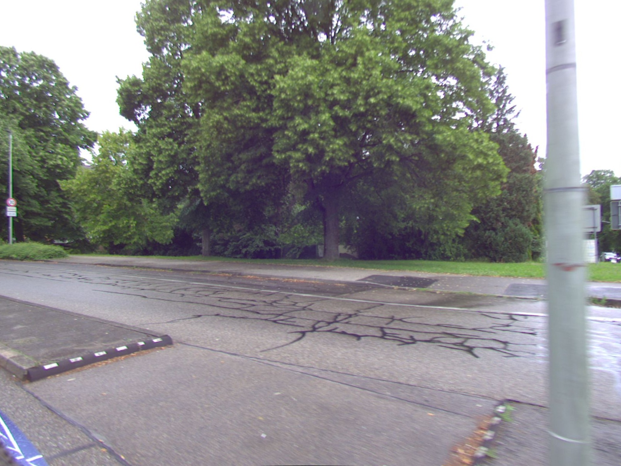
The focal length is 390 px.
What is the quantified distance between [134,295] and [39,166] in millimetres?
31193

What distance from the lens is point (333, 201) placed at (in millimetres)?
17022

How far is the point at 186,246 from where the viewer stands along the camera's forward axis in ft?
135

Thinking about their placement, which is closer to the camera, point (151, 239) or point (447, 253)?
point (447, 253)

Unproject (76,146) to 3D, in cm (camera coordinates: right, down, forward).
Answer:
(-2430, -870, 4018)

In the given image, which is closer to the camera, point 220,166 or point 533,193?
point 220,166

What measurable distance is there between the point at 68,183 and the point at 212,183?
22690 millimetres

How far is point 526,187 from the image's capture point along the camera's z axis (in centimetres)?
2382

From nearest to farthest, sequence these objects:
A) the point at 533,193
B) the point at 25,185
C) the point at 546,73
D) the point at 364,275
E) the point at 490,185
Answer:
1. the point at 546,73
2. the point at 490,185
3. the point at 364,275
4. the point at 533,193
5. the point at 25,185

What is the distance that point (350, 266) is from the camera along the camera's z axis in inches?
666

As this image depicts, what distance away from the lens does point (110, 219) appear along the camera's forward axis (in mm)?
31747

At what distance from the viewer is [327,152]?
46.0 feet

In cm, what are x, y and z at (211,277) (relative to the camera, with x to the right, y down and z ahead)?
(-402, 174, 1576)

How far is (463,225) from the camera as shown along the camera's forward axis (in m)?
14.8

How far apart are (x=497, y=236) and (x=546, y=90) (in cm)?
2424

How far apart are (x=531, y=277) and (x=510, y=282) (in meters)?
1.23

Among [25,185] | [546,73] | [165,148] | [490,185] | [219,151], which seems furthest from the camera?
[25,185]

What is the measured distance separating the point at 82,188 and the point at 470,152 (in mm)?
30149

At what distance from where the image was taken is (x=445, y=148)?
13.6 m

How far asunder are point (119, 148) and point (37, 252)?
11118 millimetres

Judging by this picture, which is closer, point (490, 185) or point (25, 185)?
point (490, 185)

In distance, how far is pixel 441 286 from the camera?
1198 cm

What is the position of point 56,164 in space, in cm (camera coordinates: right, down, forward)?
(-2304, -600, 3504)
